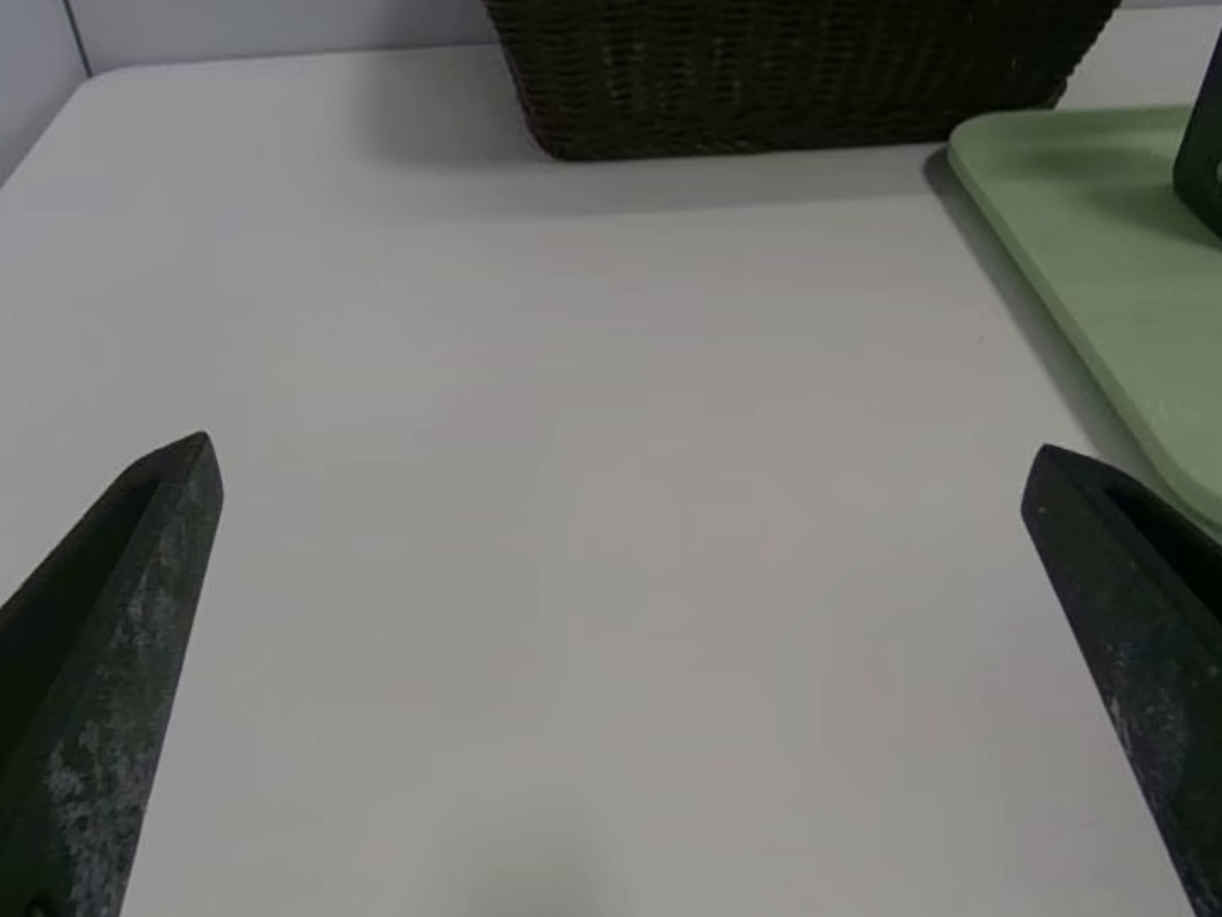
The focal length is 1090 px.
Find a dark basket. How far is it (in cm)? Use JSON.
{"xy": [731, 19], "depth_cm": 42.7}
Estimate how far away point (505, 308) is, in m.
0.404
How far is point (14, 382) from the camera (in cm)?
38.6
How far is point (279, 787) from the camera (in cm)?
25.4
